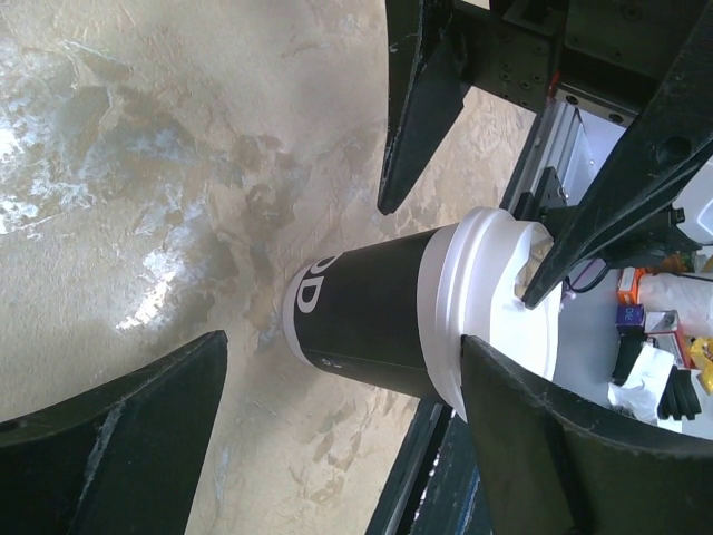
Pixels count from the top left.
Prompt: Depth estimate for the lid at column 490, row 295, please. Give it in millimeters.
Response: 147 millimetres

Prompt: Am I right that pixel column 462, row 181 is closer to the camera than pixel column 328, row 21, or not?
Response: nope

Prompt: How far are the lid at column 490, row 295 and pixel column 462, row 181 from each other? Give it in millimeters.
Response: 266 millimetres

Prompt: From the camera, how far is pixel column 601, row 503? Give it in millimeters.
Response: 60 millimetres

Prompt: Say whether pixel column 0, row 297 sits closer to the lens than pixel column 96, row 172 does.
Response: yep

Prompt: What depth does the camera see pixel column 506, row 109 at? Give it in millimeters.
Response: 482 millimetres

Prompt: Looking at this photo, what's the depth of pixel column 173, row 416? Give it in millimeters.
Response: 102 millimetres

